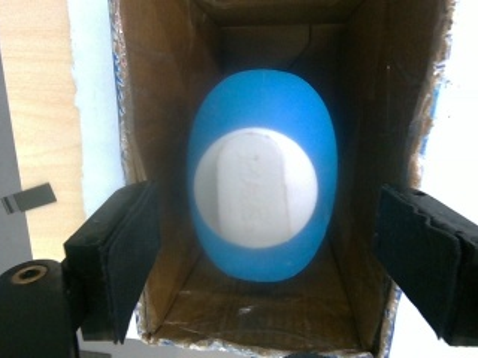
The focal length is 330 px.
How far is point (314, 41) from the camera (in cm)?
24.6
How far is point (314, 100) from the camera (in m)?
0.106
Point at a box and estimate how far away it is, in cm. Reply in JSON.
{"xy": [363, 48], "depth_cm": 17.0}
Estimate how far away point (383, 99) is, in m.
0.133
